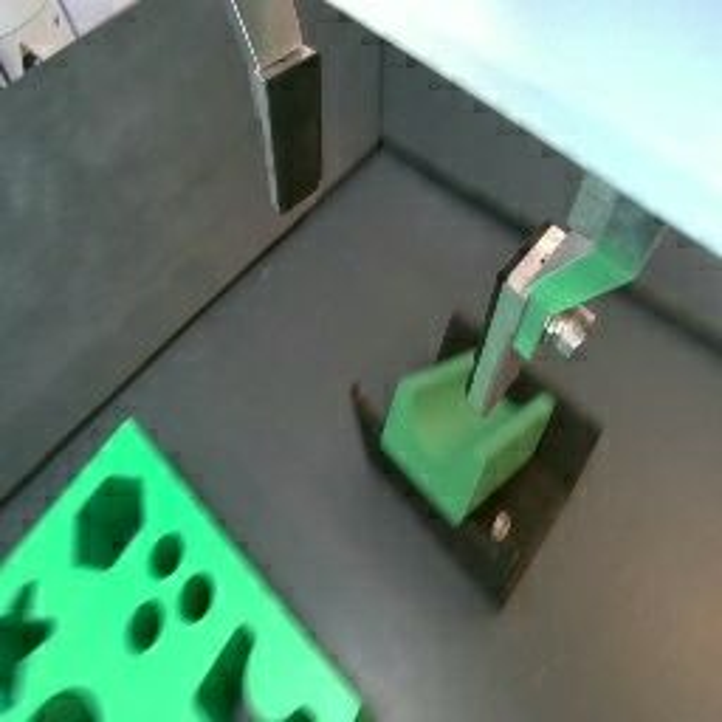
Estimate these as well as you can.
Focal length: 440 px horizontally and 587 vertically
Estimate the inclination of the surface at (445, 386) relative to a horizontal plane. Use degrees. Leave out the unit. 61
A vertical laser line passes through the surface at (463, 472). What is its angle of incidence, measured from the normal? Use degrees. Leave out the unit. 55
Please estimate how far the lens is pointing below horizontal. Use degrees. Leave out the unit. 52
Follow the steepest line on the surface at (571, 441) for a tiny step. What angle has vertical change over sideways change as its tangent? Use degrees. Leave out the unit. 51
